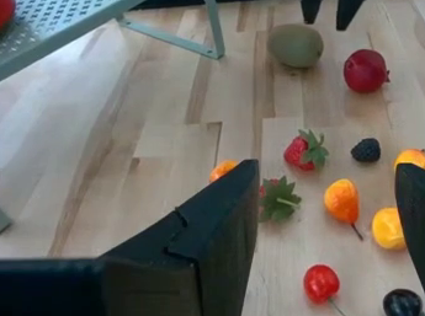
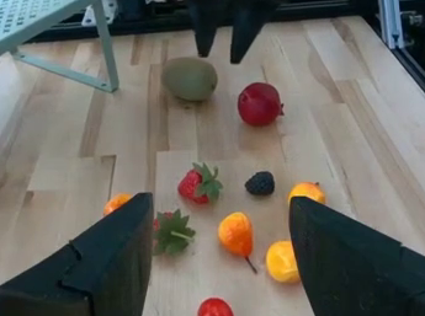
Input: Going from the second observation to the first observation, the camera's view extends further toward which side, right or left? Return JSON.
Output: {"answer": "left"}
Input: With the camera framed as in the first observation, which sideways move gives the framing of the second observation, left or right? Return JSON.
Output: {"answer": "right"}
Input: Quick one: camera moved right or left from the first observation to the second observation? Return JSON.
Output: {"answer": "right"}
